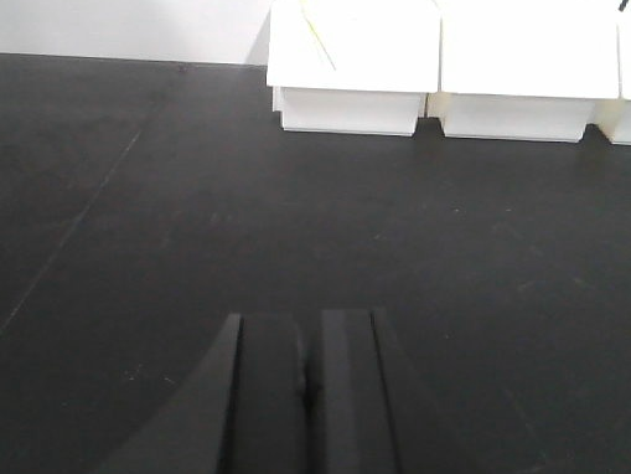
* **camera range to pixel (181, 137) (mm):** 576
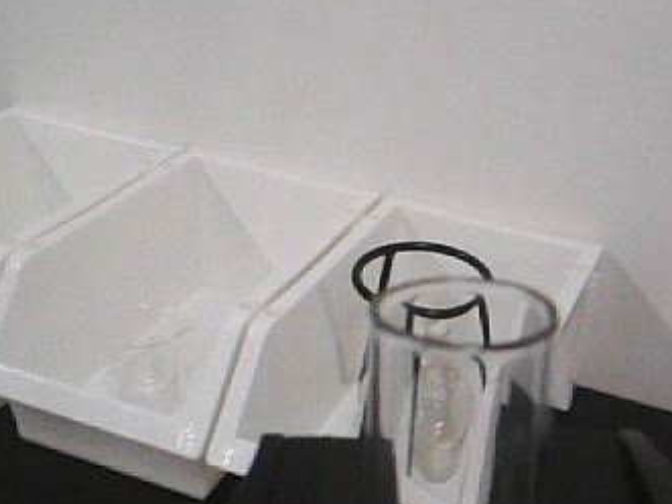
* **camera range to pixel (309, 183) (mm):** 730
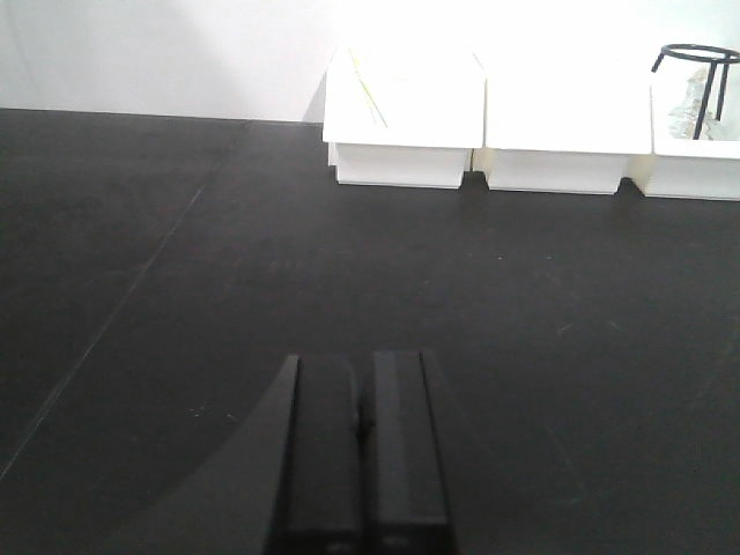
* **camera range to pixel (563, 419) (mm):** 326
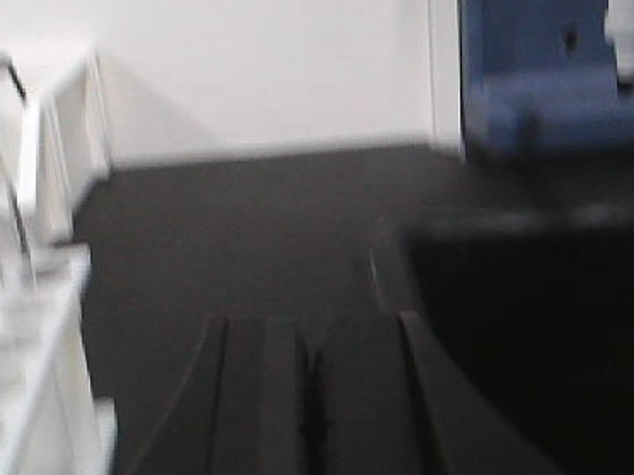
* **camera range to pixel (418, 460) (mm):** 89
